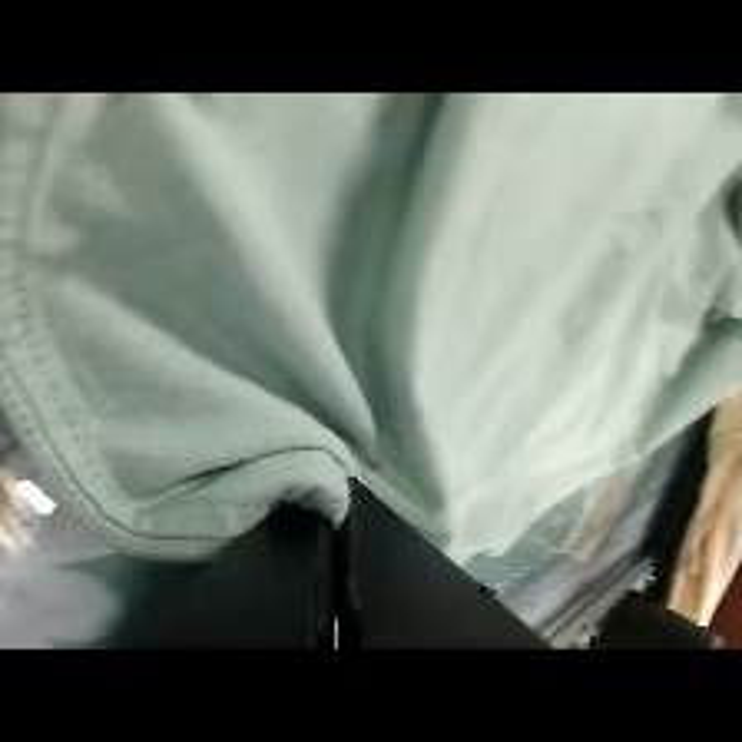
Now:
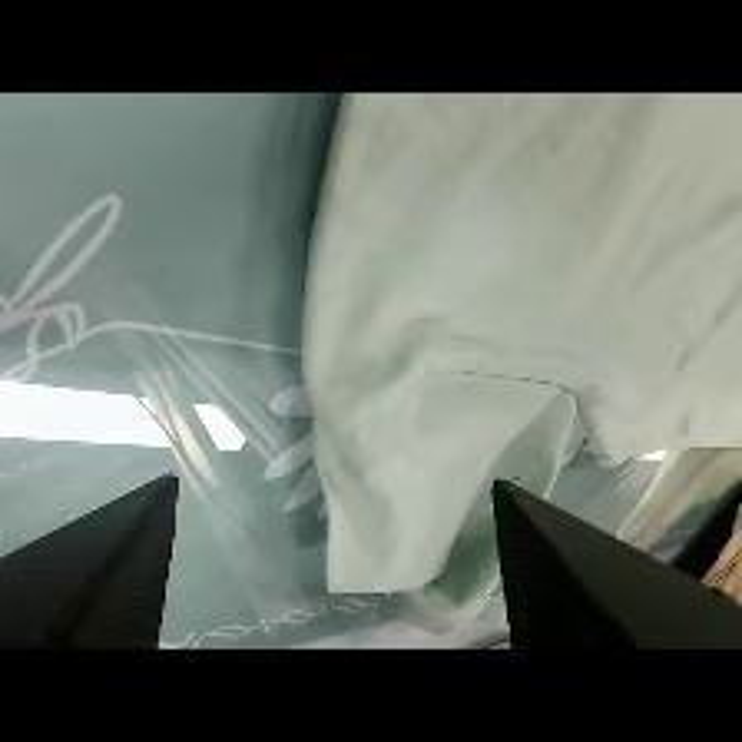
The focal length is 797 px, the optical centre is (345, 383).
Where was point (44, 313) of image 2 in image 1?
out of view
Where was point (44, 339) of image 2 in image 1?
out of view
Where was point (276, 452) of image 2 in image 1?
out of view
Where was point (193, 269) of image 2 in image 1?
out of view
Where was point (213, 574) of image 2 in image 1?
out of view
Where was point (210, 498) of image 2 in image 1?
out of view
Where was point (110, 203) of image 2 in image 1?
out of view
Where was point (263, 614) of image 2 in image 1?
out of view
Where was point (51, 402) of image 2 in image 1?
out of view
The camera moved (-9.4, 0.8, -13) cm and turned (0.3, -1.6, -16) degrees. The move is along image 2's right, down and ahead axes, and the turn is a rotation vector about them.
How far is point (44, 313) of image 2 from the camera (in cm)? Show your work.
Match in image 1: out of view, so can't triangulate
Depth: about 16.1 cm
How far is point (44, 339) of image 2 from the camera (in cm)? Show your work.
Match in image 1: out of view, so can't triangulate
Depth: about 16.5 cm
